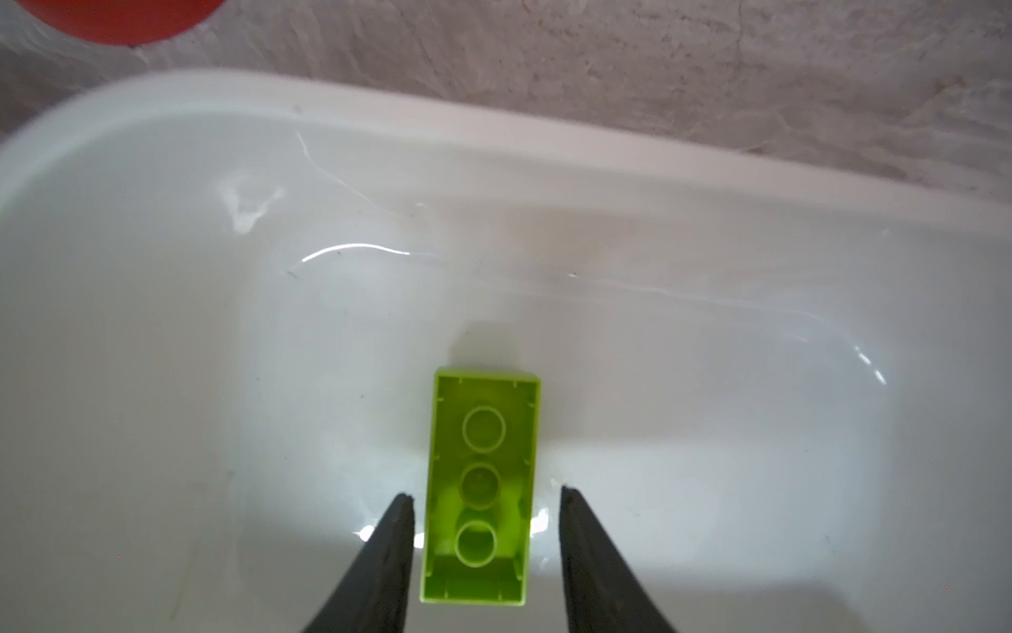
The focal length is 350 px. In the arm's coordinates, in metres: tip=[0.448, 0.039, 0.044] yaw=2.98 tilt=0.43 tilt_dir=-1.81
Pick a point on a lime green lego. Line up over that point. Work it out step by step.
Lime green lego: at (482, 433)
Going straight down, the gripper lands at: (488, 499)
Offset right in the picture: about -0.003 m
Offset up in the picture: about 0.017 m
Picture right, in the arm's axes = (cos(yaw), sin(yaw)) = (cos(2.98), sin(2.98)) = (-0.987, 0.161)
Picture up, in the arm's axes = (-sin(yaw), cos(yaw)) = (-0.161, -0.987)
Move = offset right * picture right + offset up * picture up = -0.003 * (-0.987, 0.161) + 0.017 * (-0.161, -0.987) = (0.000, -0.017) m
Target = tip + move = (0.448, 0.039) + (0.000, -0.017) = (0.448, 0.022) m
Length of the move = sqrt(0.000^2 + (-0.017)^2) = 0.017 m
Lined up already (within 0.02 m)? 0.017 < 0.02, so yes
